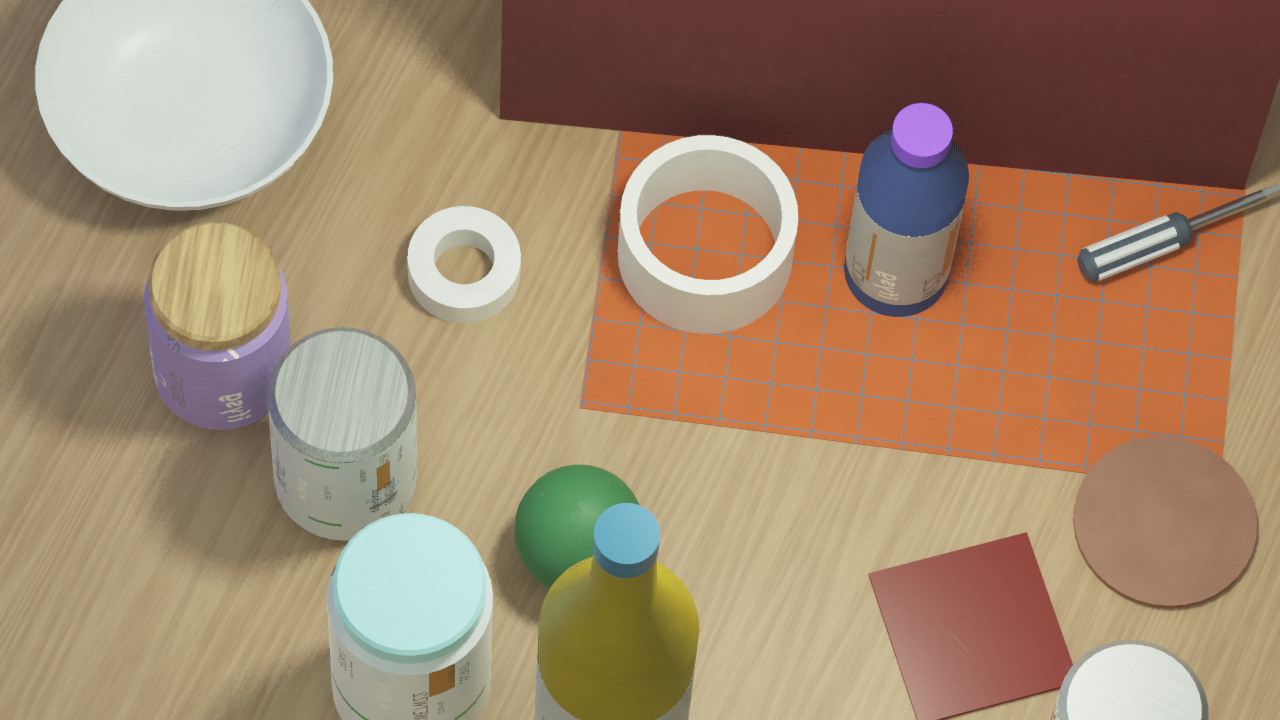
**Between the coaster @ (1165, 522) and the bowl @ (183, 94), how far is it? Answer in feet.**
2 ft

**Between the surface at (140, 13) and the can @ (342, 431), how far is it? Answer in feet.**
1 ft

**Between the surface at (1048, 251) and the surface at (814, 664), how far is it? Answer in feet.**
1 ft

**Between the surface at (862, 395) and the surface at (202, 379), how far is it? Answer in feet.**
1 ft

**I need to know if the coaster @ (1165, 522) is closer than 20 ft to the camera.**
yep

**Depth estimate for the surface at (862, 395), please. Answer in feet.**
9 ft

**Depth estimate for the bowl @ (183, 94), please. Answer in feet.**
9 ft

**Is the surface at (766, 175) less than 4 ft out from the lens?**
nope

